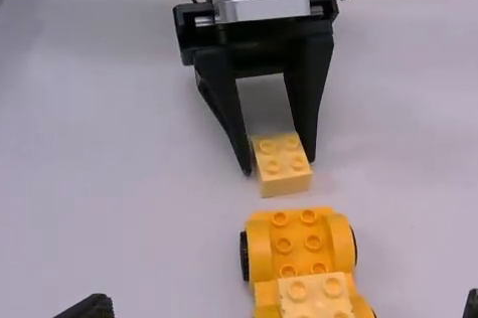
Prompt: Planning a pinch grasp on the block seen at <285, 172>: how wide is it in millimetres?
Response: approximately 32 millimetres

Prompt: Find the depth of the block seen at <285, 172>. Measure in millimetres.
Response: approximately 246 millimetres

